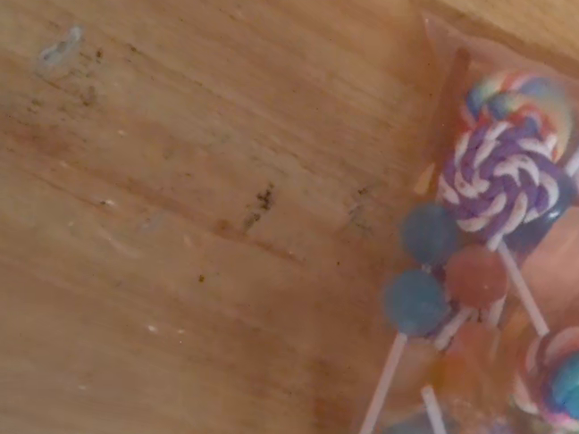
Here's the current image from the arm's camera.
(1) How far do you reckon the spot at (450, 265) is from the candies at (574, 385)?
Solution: 39 mm
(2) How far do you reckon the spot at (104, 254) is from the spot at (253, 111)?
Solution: 43 mm
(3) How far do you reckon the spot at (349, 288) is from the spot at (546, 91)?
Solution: 67 mm
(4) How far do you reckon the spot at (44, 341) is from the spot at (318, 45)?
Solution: 84 mm
